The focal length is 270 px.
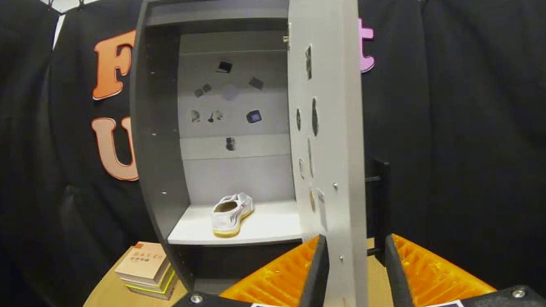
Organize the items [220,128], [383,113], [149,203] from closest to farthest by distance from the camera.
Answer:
[149,203], [220,128], [383,113]

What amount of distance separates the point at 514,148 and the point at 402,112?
0.507 metres

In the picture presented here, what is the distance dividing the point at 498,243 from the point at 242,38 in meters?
1.271

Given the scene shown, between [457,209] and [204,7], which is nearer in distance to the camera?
[204,7]

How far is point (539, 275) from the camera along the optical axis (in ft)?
1.666

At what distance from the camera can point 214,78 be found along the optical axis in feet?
2.497

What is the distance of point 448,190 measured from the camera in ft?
3.337

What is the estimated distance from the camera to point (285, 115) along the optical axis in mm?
776

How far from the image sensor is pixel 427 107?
3.363 feet

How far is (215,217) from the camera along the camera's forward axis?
614 mm

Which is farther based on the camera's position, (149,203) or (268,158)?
(268,158)

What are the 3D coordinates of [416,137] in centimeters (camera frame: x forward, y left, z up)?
(104.6, -61.8, 7.3)

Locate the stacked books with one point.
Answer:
(146,268)

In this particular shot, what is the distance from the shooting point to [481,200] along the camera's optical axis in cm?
82.9

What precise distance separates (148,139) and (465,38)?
1218mm

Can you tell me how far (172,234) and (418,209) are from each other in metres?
1.044

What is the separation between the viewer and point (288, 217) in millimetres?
650

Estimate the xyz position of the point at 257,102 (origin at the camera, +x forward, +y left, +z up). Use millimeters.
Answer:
(771, 49, 167)
